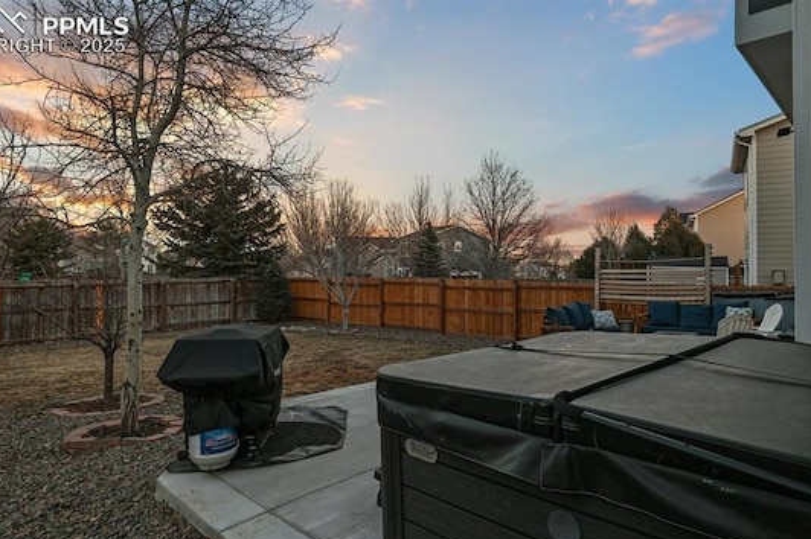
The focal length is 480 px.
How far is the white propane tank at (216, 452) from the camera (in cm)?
303.1
